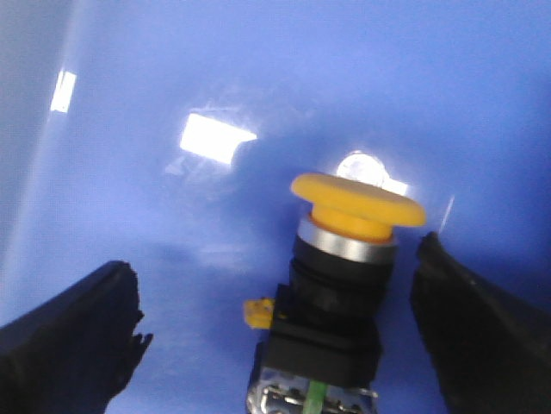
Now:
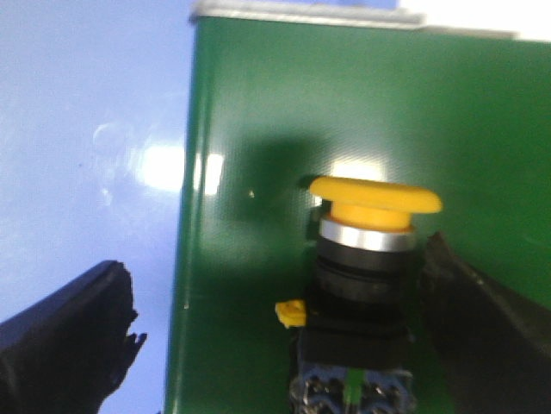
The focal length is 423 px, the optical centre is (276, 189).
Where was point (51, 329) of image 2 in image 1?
on the gripper
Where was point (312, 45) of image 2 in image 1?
out of view
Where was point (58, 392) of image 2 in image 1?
on the gripper
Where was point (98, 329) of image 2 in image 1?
on the gripper
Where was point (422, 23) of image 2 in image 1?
out of view
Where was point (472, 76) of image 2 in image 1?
out of view
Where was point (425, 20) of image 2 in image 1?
out of view
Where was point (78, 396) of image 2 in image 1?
on the gripper
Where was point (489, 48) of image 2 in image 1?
out of view
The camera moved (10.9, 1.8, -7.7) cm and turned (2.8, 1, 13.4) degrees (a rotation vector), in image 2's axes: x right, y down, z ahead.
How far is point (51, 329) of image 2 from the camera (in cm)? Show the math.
In image 1: it moves with the camera, so can't triangulate
Estimated depth ≈ 8.0 cm
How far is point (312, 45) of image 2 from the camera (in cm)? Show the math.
In image 1: out of view, so can't triangulate
Estimated depth ≈ 13.5 cm
